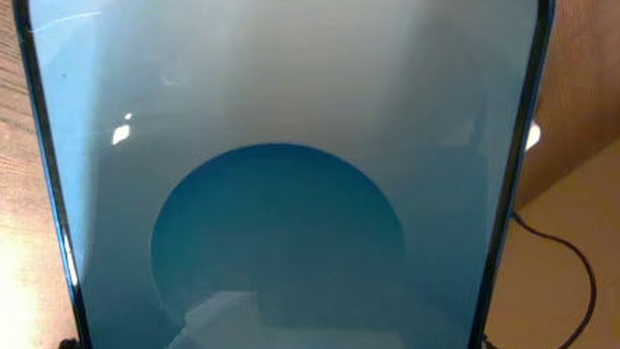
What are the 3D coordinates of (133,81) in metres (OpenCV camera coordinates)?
(-0.026, -0.014, 0.067)

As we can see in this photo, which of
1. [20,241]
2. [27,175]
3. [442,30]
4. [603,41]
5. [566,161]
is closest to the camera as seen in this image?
[442,30]

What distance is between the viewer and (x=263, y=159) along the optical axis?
7.1 centimetres

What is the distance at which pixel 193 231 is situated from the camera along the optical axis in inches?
2.94

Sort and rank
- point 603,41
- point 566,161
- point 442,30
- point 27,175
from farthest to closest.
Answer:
1. point 566,161
2. point 603,41
3. point 27,175
4. point 442,30

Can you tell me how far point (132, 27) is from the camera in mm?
64

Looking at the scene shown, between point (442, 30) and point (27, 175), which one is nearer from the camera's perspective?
point (442, 30)

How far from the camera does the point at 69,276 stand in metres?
0.077

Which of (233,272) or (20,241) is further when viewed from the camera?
(20,241)

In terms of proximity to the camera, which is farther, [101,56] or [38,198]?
[38,198]

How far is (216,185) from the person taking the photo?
72 mm

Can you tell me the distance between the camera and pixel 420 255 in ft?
0.253

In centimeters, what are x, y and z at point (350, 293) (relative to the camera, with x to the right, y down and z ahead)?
(0.7, 2.1, 7.9)

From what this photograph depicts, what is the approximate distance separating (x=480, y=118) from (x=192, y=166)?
0.044 meters

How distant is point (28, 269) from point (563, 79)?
53.1 cm

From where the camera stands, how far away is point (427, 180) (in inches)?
2.86

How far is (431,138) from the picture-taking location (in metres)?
0.070

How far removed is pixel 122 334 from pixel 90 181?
0.029 metres

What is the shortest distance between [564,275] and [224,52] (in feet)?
2.877

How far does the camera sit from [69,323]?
1.211 ft

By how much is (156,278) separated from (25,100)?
17.6 cm

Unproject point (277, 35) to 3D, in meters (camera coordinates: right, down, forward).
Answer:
(-0.005, -0.019, 0.065)
